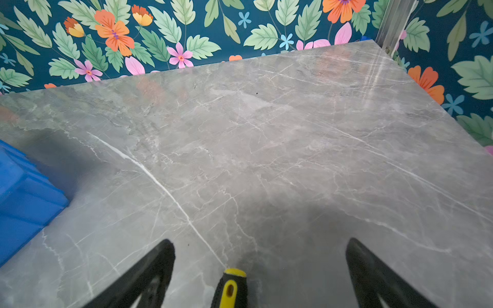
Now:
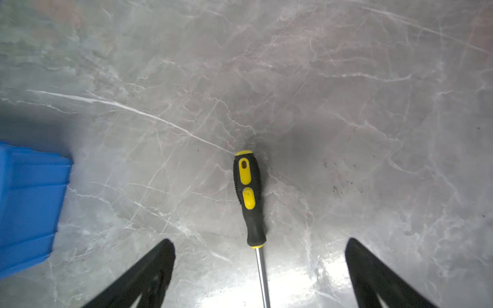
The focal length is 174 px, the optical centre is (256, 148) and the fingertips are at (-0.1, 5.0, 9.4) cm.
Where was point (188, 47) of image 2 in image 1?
[224, 143]
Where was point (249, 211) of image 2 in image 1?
out of view
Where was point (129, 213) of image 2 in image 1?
[72, 296]
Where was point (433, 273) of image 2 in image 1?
out of view
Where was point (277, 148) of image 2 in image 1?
[276, 282]
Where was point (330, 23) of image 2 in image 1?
[355, 165]
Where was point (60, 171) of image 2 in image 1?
[50, 210]
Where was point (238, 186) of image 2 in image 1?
out of view
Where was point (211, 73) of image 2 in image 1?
[234, 170]
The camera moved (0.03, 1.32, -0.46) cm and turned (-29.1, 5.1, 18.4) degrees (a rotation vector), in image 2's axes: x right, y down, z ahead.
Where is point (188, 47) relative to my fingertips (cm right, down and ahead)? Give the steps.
In image 1: (224, 143)
Lens distortion: small, but non-square pixels can throw off triangulation
Depth by eye ≈ 20.7 cm
Right of the camera ≈ -8.2 cm
Down from the camera ≈ -11.3 cm
From the fingertips = (right, down, depth) - fingertips = (-8.2, -11.3, 20.7) - (-0.1, 5.0, 9.4) = (-8.1, -16.3, 11.3) cm
Would closing now pinch that exact spot? no
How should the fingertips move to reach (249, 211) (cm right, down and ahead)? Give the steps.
In image 1: out of view, so can't triangulate
Depth by eye ≈ 15.5 cm
Right of the camera ≈ -0.7 cm
Down from the camera ≈ 5.3 cm
From the fingertips = (right, down, depth) - fingertips = (-0.7, 5.3, 15.5) - (-0.1, 5.0, 9.4) = (-0.6, 0.3, 6.1) cm
Would closing now pinch that exact spot? no
